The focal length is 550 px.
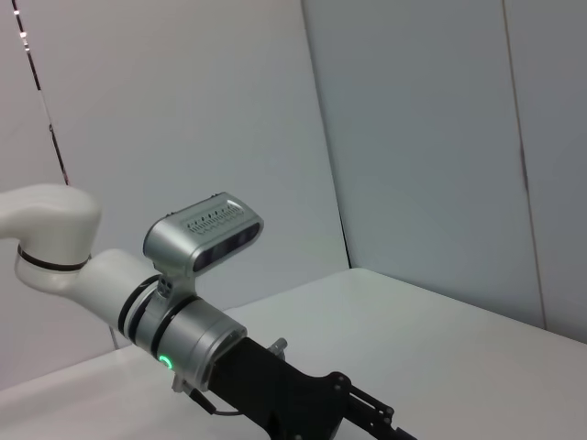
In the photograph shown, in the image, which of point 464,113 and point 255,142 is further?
point 255,142

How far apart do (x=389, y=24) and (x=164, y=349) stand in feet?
1.67

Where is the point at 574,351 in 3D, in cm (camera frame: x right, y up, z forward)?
(27.5, -13.1, 56.2)

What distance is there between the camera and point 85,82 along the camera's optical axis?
76.7cm

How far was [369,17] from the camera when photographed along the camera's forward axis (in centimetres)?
75.2

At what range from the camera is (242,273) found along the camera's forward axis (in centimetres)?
89.7

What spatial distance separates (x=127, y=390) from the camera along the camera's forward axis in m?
0.68

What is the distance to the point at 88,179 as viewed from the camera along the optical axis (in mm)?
785

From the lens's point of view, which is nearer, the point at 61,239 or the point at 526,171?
the point at 61,239

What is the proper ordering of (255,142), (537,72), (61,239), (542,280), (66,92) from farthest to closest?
(255,142)
(66,92)
(542,280)
(537,72)
(61,239)

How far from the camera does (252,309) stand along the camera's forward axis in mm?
872

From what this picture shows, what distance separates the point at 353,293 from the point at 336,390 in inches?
18.27

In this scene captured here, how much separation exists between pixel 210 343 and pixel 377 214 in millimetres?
503

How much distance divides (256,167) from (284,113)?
0.325ft

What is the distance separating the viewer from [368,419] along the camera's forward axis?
388 mm

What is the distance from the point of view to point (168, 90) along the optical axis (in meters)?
0.81

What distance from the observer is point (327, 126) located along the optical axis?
0.92 m

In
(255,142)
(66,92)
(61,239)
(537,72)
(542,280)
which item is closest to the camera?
(61,239)

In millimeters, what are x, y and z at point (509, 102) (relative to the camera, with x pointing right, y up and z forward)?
(218, 124, 584)

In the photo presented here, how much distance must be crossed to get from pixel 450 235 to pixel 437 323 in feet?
0.39

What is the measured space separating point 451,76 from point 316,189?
0.34 meters

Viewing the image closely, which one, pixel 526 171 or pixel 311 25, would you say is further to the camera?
pixel 311 25

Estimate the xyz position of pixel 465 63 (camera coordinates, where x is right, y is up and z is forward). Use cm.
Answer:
(18.4, 17.6, 62.2)
